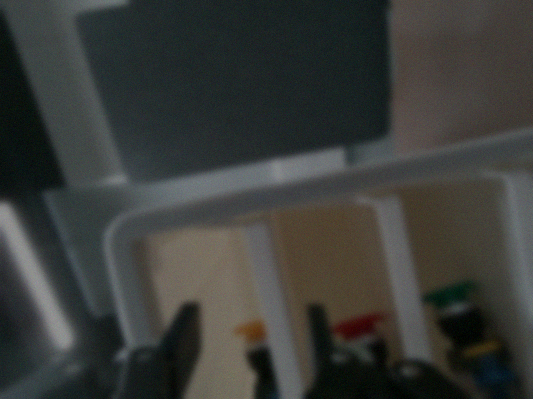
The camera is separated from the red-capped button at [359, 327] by 25.7 cm.
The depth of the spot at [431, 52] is 44.0 cm.
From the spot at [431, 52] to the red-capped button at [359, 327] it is 34.3 cm.
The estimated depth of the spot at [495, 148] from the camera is 17.9 cm.
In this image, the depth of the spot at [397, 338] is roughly 21.1 cm.
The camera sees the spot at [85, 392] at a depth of 10.7 cm.
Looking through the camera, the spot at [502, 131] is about 33.7 cm away.
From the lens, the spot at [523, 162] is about 19.5 cm away.
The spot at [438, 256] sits 27.3 cm from the camera.
